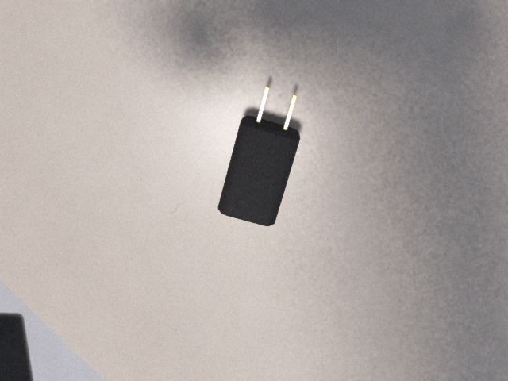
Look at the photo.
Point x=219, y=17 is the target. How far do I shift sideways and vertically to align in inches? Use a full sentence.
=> To line the gripper up with point x=219, y=17, it should move 1 inch to the left and 2 inches up.
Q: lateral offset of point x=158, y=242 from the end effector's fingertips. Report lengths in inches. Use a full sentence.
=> For the fingers to line up with point x=158, y=242, the hand should shift 3 inches to the left.
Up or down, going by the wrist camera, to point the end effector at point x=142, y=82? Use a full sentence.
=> To be aimed dead at point x=142, y=82, I should move in my camera view up.
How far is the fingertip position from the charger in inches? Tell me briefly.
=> Straight-line range from the fingertips to the charger: 6 inches.
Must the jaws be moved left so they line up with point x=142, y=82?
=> Yes
